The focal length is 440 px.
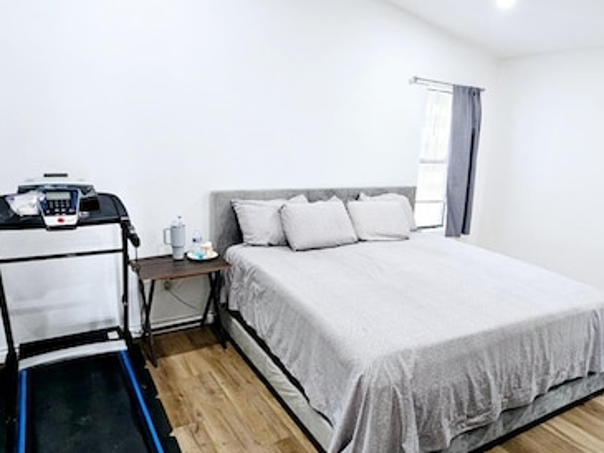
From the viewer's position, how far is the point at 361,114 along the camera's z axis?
4037 millimetres

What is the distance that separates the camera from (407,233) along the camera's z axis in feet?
12.5

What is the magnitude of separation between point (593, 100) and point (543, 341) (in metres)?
2.87

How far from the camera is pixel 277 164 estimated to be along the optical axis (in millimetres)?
3685

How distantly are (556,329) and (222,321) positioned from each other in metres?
2.28

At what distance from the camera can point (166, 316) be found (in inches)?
135

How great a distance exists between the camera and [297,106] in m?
3.68

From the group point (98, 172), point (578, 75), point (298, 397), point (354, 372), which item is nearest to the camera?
point (354, 372)

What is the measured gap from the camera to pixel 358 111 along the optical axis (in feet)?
13.2

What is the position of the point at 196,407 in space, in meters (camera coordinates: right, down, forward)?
(-0.59, 1.04, 2.52)

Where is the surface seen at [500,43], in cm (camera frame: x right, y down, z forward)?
(202, -183, 432)

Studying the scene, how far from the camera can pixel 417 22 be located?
4128 mm

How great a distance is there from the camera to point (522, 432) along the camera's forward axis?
2308 millimetres

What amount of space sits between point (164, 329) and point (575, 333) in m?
2.82

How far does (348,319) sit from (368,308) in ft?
0.59

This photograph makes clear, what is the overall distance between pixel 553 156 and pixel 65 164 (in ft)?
14.1

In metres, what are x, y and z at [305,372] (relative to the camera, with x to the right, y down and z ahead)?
(0.03, 0.74, 2.16)

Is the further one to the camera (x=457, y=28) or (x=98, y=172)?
(x=457, y=28)

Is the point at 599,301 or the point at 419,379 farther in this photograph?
the point at 599,301

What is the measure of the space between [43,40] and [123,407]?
7.26 feet

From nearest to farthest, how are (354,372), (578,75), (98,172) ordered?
(354,372)
(98,172)
(578,75)

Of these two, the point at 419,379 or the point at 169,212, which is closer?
the point at 419,379

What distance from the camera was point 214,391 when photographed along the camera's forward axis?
268 cm
